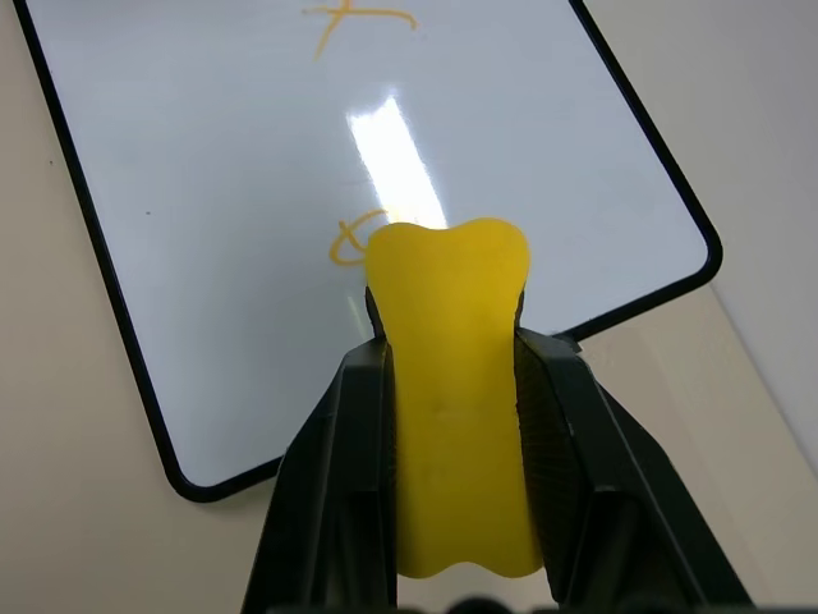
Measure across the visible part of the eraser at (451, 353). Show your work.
True size ≈ 6.0 cm
Opposite edges: (446, 229), (460, 562)
Size in pixels = √((460 − 446)² + (562 − 229)²) = 333 px
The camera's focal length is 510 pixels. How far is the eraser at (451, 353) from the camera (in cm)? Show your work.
Depth = focal length × true size ÷ size in pixels = 510 × 6.0 ÷ 333 = 9.2 cm
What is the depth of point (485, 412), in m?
0.09
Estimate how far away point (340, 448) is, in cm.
6.5
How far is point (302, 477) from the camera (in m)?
0.06
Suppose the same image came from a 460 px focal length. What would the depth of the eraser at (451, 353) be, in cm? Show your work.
Depth = focal length × true size ÷ size in pixels = 460 × 6.0 ÷ 333 = 8.3 cm
